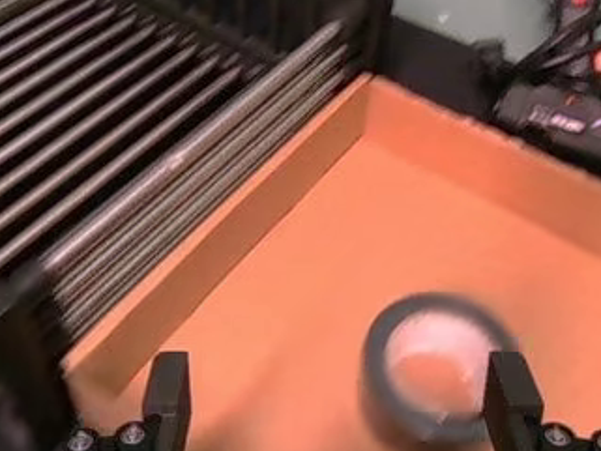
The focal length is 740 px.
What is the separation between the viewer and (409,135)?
366 mm

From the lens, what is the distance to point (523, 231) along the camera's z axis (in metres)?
0.351

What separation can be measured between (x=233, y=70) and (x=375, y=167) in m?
0.098

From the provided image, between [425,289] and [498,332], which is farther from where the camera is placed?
[425,289]

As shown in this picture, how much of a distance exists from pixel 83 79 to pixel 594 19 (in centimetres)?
26.8

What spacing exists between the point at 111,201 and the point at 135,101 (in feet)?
0.487

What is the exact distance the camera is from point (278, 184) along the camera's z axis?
0.326 metres

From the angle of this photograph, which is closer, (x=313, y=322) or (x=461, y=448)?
(x=461, y=448)

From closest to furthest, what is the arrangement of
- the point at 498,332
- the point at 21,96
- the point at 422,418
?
1. the point at 422,418
2. the point at 498,332
3. the point at 21,96

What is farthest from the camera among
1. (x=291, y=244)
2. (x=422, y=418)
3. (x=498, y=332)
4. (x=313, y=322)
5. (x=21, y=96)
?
(x=21, y=96)

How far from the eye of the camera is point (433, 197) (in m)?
0.362

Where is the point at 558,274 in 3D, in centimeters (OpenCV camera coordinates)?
(11.7, 2.2, 33.5)

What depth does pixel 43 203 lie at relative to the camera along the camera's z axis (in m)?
0.343

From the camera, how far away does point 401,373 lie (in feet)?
0.981

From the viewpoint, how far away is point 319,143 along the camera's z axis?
344 mm

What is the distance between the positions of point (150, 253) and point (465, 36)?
265 mm

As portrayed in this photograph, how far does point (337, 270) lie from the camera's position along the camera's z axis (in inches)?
13.03

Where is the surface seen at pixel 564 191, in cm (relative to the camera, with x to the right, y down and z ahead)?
(11.9, -1.6, 33.0)

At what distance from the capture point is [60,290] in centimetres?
24.1

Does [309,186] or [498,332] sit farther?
[309,186]

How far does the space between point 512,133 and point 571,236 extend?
6.9 centimetres

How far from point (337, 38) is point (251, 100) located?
64 mm

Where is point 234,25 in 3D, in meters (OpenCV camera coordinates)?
(-0.037, -0.115, 0.414)
